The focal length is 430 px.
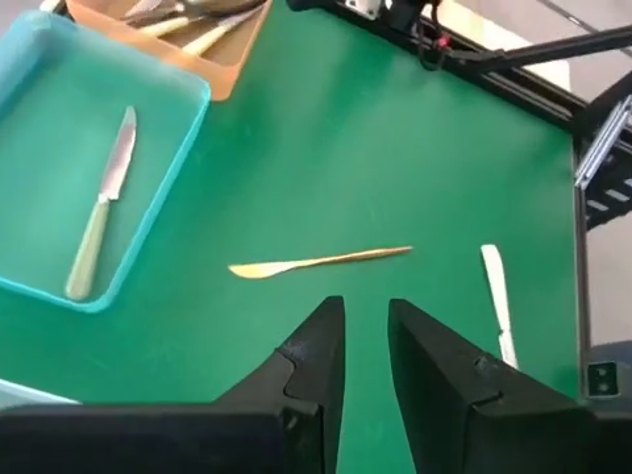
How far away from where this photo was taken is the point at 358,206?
20.59 inches

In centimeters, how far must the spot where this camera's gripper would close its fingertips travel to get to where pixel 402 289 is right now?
39.8

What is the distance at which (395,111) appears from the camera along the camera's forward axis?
0.605 metres

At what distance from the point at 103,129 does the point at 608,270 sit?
2.106 meters

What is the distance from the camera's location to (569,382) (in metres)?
0.518

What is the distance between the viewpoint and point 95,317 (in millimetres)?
387

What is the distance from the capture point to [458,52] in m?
0.668

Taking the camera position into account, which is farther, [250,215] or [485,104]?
[485,104]

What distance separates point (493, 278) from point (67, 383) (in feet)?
1.555

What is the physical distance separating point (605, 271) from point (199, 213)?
199.5 cm

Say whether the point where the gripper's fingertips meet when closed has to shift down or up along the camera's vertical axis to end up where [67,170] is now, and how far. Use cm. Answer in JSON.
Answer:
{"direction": "up", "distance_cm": 8.6}

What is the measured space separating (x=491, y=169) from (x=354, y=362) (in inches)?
14.32

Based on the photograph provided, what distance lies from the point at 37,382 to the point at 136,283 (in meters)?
0.110

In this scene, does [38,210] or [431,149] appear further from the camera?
[431,149]

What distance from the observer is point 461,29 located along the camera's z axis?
719 mm

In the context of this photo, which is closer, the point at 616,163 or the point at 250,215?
the point at 250,215

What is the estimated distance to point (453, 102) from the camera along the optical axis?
65.1cm

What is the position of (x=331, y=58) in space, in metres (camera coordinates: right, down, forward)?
(0.022, -0.253, 0.606)

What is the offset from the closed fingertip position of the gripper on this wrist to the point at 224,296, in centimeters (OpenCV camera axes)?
(-10.5, 4.0, 32.0)

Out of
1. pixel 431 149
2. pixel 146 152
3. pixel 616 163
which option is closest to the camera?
pixel 146 152

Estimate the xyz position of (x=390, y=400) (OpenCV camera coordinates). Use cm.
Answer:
(7.8, 17.0, 43.9)

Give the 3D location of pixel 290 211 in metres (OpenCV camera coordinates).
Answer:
(-0.029, -0.029, 0.491)

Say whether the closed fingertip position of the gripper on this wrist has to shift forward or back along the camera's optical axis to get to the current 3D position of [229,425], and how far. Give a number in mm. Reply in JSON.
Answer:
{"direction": "back", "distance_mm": 74}

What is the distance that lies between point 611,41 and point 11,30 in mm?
720

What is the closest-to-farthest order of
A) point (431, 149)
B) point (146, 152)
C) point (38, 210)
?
point (38, 210), point (146, 152), point (431, 149)

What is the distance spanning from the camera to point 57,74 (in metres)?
0.459

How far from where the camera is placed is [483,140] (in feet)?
2.096
